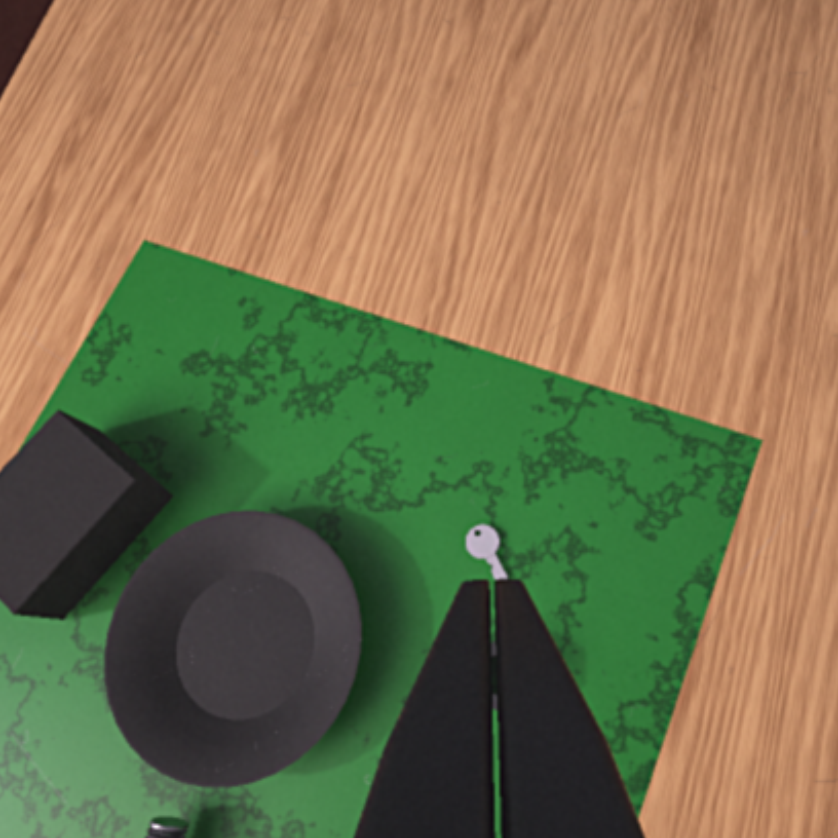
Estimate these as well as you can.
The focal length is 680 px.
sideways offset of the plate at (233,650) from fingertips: Left 14.7 centimeters.
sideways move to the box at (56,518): Left 24.6 centimeters.
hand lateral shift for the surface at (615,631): Right 6.9 centimeters.
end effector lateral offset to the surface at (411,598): Left 4.4 centimeters.
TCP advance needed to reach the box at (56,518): 19.4 centimeters.
